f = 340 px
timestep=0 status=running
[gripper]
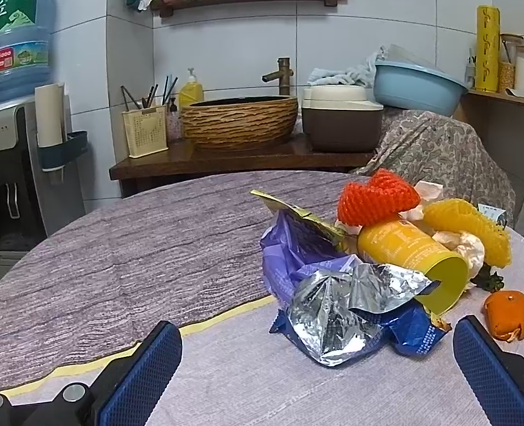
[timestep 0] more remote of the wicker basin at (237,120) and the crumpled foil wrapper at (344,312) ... The wicker basin.
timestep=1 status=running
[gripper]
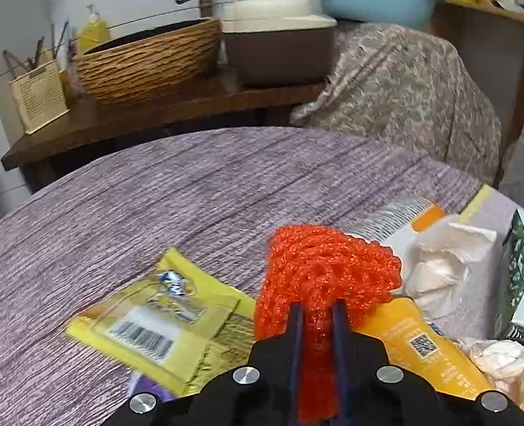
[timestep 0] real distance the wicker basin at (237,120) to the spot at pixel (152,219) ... 482 mm.
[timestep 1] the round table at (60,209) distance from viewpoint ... 379 mm.
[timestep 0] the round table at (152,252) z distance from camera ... 434 mm.
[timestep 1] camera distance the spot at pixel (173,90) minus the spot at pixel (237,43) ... 102 mm.
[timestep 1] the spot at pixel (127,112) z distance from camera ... 663 mm.
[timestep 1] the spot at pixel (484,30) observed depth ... 843 mm.
